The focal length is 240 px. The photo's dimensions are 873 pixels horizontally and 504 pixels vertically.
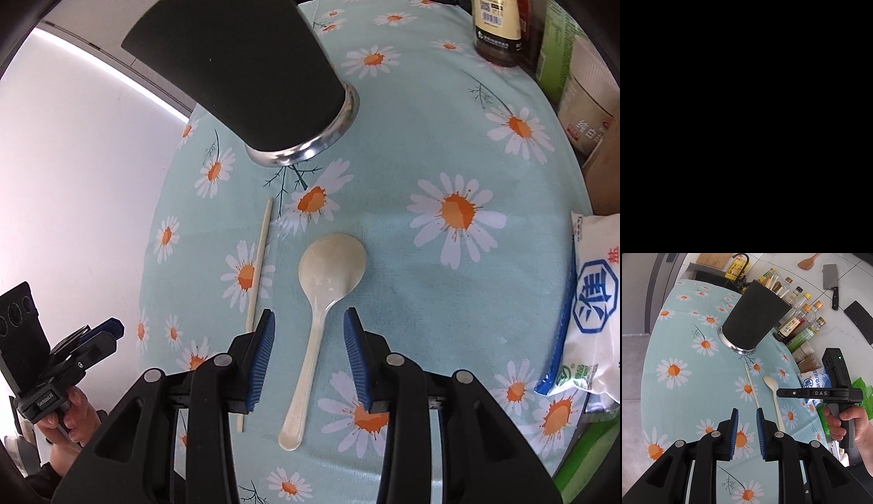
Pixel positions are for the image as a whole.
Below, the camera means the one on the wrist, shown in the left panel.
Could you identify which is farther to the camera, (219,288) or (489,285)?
(219,288)

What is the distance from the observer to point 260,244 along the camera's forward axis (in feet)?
0.583

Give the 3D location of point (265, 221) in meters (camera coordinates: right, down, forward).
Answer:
(-0.033, -0.028, 0.181)

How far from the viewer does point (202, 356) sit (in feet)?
0.614

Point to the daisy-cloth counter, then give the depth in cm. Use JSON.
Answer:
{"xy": [446, 147], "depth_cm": 13.0}

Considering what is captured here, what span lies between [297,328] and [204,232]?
13.6 centimetres

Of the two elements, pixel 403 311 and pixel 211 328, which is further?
pixel 211 328

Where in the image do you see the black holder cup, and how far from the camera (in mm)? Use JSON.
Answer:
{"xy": [247, 74], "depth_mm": 107}

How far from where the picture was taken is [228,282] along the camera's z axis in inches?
7.44

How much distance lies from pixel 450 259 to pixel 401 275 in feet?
0.103

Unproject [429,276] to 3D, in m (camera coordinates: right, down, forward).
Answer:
(0.069, 0.011, 0.122)

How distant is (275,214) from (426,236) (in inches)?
4.37

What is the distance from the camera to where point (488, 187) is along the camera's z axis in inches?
4.43

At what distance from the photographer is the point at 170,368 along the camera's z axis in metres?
0.207

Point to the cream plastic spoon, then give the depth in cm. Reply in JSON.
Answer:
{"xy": [324, 295], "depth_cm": 13.8}

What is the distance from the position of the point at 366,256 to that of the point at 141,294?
29.1 cm

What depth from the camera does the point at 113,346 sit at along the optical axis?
0.125 metres

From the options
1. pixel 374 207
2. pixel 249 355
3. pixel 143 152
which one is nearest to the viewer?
pixel 249 355

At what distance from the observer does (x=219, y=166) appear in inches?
9.14

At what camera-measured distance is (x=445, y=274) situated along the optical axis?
11.8cm
